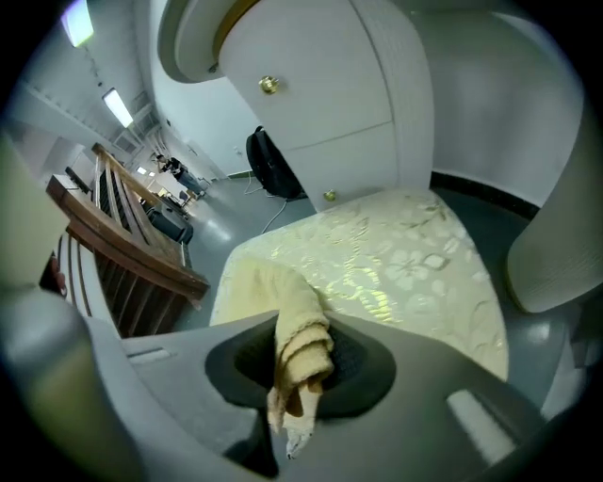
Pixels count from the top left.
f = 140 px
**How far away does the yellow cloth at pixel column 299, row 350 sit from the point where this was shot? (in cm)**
roughly 7.2 cm

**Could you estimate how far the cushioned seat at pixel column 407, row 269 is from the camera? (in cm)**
roughly 10.3 cm

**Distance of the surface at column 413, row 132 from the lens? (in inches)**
roughly 6.7 in

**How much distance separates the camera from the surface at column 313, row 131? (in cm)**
roughly 19.5 cm

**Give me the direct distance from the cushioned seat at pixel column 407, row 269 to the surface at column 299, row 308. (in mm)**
roughly 95 mm

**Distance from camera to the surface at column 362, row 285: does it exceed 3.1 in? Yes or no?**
yes

